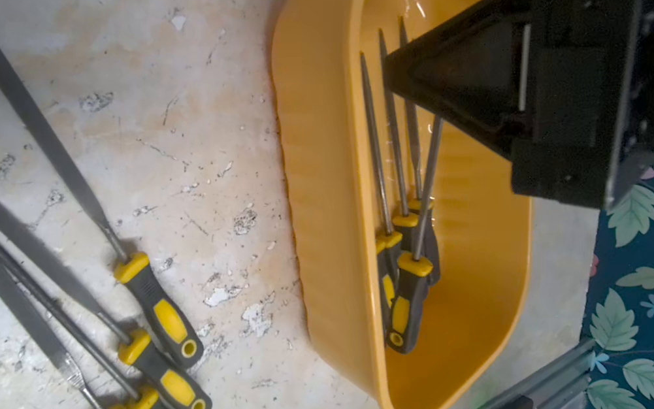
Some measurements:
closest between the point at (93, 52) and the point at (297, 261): the point at (93, 52)
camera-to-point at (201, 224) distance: 216 mm
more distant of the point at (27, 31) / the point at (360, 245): the point at (360, 245)
